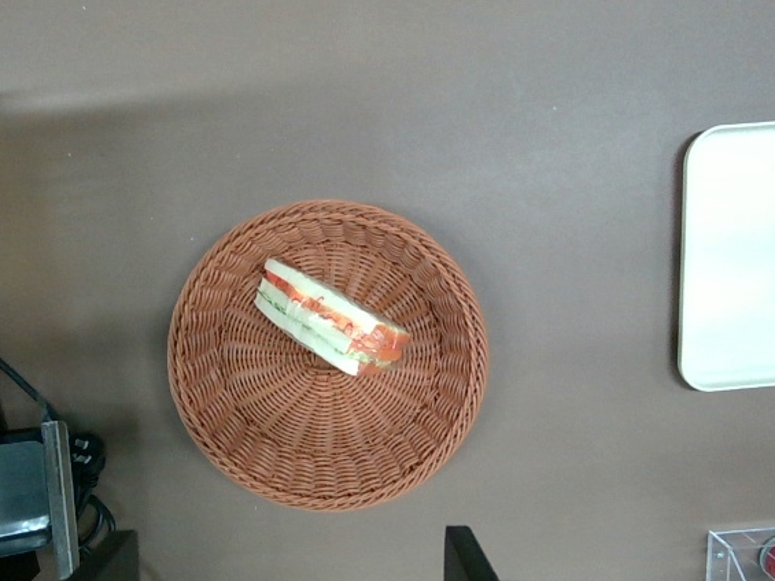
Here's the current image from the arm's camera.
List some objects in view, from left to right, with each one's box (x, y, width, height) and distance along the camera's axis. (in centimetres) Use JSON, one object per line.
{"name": "brown wicker basket", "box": [169, 200, 319, 311], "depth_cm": 54.2}
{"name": "sandwich", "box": [255, 259, 155, 116], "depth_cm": 40.9}

